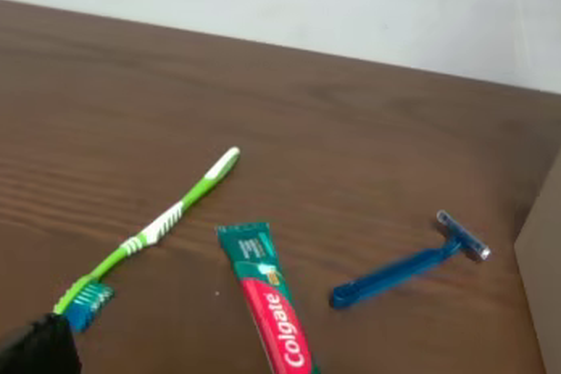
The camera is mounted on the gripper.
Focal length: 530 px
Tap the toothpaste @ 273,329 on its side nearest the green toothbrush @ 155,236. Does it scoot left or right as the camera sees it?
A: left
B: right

B

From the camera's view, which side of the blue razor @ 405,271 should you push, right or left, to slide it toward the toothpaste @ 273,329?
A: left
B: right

B

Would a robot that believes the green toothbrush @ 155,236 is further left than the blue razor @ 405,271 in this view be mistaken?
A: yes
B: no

B

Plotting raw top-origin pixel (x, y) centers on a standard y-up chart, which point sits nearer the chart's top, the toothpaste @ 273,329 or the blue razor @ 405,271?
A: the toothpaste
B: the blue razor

A

